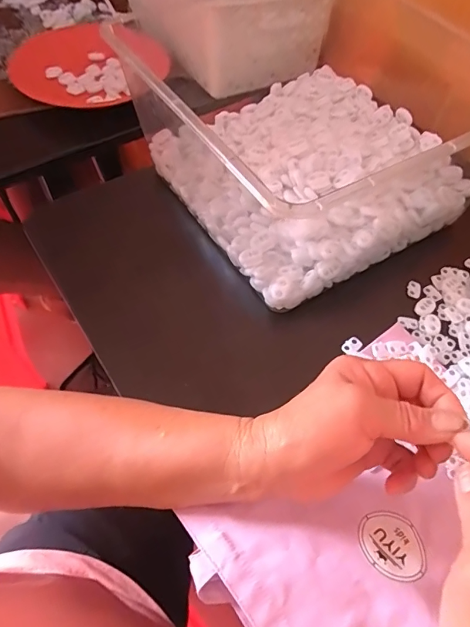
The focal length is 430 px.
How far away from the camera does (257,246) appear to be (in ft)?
1.318

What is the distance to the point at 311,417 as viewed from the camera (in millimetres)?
240

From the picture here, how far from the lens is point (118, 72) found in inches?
23.73

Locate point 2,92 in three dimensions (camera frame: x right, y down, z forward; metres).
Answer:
(-0.285, -0.269, 0.574)

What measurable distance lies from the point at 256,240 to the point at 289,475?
229 millimetres

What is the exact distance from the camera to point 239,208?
0.424 m

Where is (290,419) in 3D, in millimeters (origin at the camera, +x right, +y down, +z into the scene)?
(33, 63, 248)

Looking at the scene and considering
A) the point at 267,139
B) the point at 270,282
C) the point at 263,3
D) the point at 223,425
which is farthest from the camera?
the point at 263,3

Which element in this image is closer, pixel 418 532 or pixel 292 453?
pixel 292 453

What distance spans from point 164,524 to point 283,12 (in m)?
0.620

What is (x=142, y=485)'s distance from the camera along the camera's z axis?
0.268 meters

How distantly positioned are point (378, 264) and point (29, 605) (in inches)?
15.15

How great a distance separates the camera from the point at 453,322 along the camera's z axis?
39.2cm

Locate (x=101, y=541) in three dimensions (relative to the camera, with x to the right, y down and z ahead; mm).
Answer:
(-141, 243, 452)

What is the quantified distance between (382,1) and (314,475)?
0.580 metres

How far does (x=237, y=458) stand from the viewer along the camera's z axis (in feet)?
0.814

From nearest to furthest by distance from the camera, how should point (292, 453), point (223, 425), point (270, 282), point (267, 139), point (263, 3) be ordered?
point (292, 453) → point (223, 425) → point (270, 282) → point (267, 139) → point (263, 3)

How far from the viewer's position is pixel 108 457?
0.268 metres

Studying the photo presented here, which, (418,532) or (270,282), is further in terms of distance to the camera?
(270,282)

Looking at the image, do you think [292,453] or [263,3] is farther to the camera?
[263,3]

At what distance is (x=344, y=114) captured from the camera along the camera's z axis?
49.2 cm

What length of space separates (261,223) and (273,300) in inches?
3.10

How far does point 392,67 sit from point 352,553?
61.0cm
